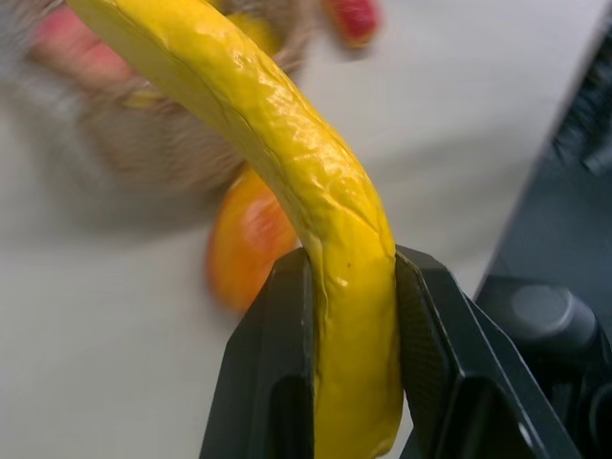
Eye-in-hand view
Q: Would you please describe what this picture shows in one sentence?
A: A black gripper holds a shiny yellow banana-shaped object above a pale surface, with a blurry basket of colourful items and an orange, rounded object behind it.
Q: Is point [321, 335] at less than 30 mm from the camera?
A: No.
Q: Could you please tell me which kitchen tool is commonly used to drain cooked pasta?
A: A colander
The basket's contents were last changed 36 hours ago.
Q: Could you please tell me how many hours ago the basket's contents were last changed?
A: They were last changed 36 hours ago.
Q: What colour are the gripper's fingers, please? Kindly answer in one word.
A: Black
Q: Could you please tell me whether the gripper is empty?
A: No, the gripper is holding something.
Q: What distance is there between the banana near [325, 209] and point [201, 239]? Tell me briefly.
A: About 189 mm.
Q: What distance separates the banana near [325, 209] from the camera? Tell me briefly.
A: About 81 mm.
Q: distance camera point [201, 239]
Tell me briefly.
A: Around 255 mm.
